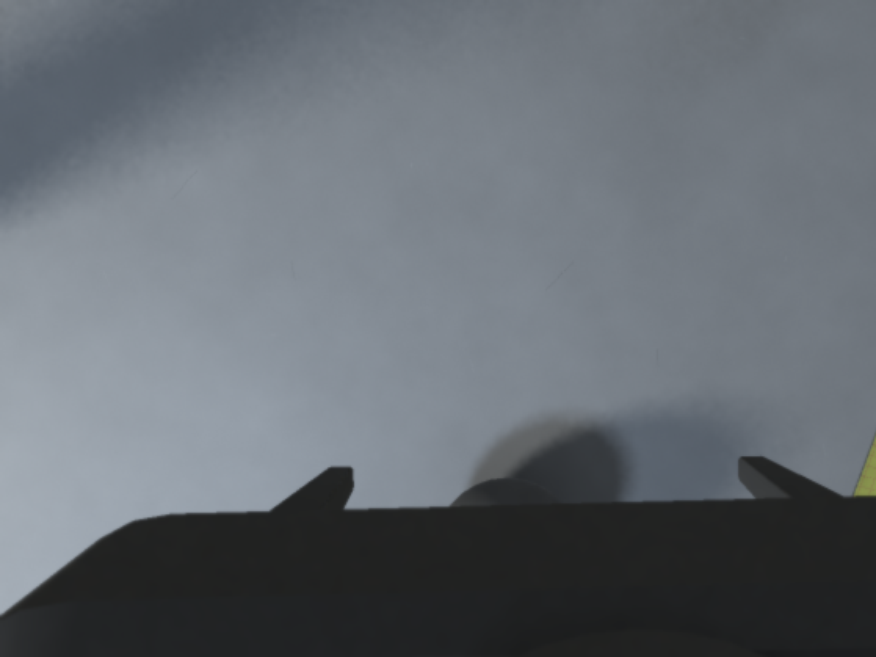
Q1. Report the horizontal and vertical correction that brings the gripper in line with the point at (13, 480).
(A) left 243 mm, down 65 mm
(B) right 243 mm, down 65 mm
(C) left 243 mm, up 65 mm
(D) right 243 mm, up 65 mm
A1. (A)

Q2. Give the two-axis move, ignoring depth, that centers the gripper on the point at (107, 499).
(A) right 199 mm, down 75 mm
(B) left 199 mm, up 75 mm
(C) left 199 mm, down 75 mm
(D) right 199 mm, up 75 mm
A2. (C)

Q3. Calculate the gripper-frame translation, excluding approach, that aligns the gripper with the point at (289, 220).
(A) left 102 mm, up 57 mm
(B) left 102 mm, down 57 mm
(C) right 102 mm, down 57 mm
(D) right 102 mm, up 57 mm
A3. (A)

